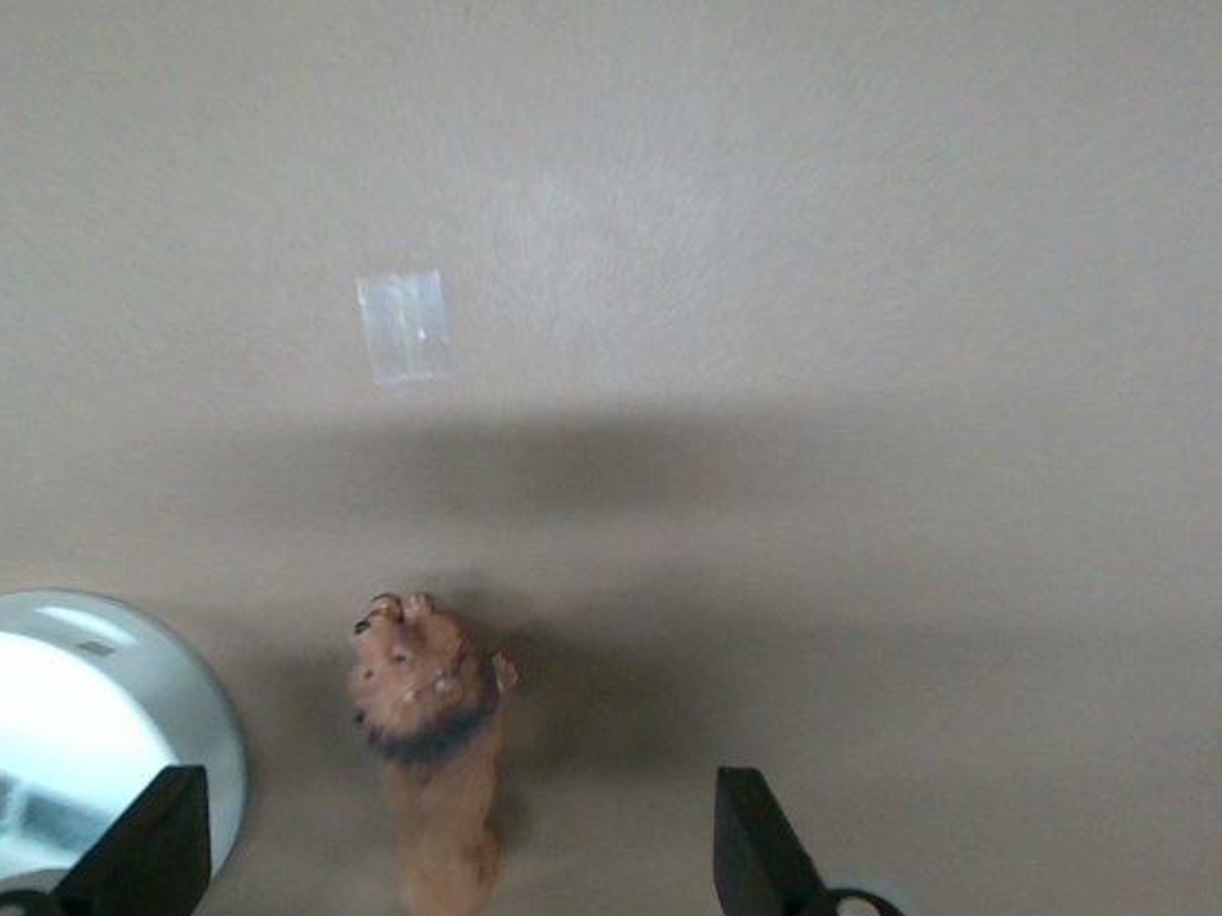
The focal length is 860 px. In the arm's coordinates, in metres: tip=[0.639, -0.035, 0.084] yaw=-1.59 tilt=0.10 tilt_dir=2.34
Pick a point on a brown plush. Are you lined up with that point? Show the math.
Brown plush: pixel (426, 690)
Where the gripper would land: (485, 709)
Offset right in the image ≈ -0.011 m
Offset up in the image ≈ 0.010 m
Image right, in the arm's axes = (cos(yaw), sin(yaw)) = (cos(-1.59), sin(-1.59)) = (-0.019, -1.000)
Image up, in the arm's axes = (-sin(yaw), cos(yaw)) = (1.000, -0.019)
Move = offset right × image right + offset up × image up = -0.011 × (-0.019, -1.000) + 0.010 × (1.000, -0.019) = (0.010, 0.011) m
Goal = tip + move = (0.639, -0.035) + (0.010, 0.011) = (0.649, -0.024) m
Length of the move = √(0.010² + 0.011²) = 0.015 m
Lined up (within 0.02 m)? 0.015 < 0.02, so yes
